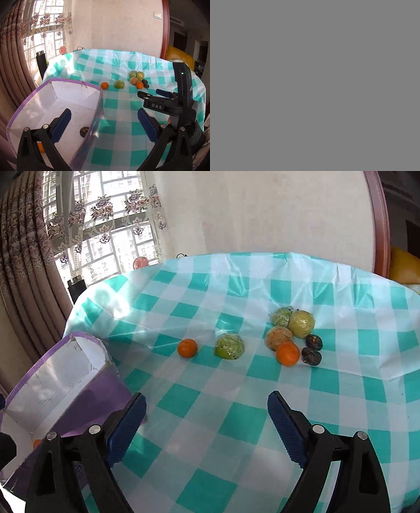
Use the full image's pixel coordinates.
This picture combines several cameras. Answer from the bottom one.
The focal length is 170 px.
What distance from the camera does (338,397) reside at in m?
0.203

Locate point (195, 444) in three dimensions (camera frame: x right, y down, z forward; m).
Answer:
(-0.019, 0.135, 0.197)

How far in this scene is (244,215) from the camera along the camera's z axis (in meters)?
0.741

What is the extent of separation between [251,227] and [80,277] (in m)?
0.842

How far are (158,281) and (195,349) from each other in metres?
0.258

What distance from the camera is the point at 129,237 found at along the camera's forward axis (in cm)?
92.1

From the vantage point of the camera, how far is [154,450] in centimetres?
19.4

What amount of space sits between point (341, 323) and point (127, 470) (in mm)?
480

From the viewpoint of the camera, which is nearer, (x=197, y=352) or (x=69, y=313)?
(x=197, y=352)

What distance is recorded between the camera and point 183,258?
46.9 cm

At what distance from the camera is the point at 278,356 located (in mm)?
278

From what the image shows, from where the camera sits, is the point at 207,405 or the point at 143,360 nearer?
the point at 207,405

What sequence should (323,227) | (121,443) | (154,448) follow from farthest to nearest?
(323,227) → (154,448) → (121,443)

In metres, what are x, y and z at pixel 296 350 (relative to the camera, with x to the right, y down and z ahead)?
(0.149, 0.012, 0.267)

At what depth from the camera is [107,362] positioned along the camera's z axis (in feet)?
0.579

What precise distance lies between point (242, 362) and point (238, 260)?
262 mm

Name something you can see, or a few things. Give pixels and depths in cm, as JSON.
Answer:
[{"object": "teal-and-white checked cloth", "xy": [234, 414], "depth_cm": 22.7}, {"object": "green wrapped fruit", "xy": [229, 346], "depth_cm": 31.6}]

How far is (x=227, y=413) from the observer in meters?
0.229
